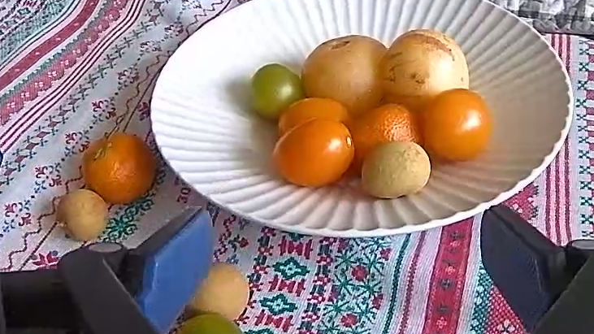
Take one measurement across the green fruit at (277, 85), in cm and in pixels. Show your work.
True span ≈ 2.8 cm
Opposite edges: (252, 106), (294, 71)
Apparent span = √((294 − 252)² + (106 − 71)²) = 55 px
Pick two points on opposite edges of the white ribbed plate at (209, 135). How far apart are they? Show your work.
True span ≈ 20.7 cm
Opposite edges: (151, 107), (570, 107)
Apparent span = 570 − 151 = 419 px
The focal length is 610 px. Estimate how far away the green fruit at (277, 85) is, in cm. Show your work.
Distance = focal length × true span / apparent span = 610 × 2.8 / 55 = 31.1 cm
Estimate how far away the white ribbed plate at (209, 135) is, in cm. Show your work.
Distance = focal length × true span / apparent span = 610 × 20.7 / 419 = 30.1 cm
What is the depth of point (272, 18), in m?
0.373
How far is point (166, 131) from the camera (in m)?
0.281
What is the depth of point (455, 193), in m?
0.249
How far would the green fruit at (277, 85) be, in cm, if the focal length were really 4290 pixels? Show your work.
Distance = focal length × true span / apparent span = 4290 × 2.8 / 55 = 218.4 cm
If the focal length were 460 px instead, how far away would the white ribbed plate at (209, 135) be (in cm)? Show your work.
Distance = focal length × true span / apparent span = 460 × 20.7 / 419 = 22.7 cm
